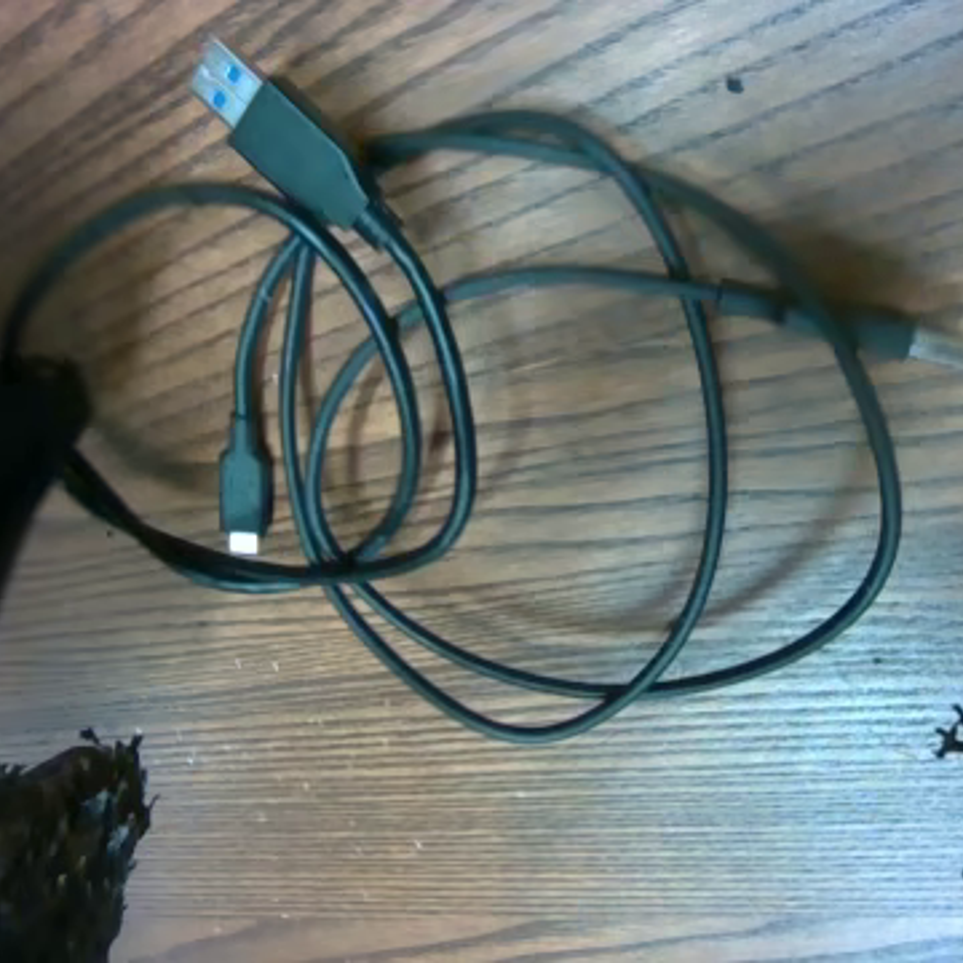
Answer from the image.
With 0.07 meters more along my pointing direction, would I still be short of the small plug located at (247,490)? yes
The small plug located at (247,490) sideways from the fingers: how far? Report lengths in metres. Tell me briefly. Close to 0.084 meters left.
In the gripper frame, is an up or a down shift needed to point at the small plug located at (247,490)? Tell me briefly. It's down in the gripper's frame.
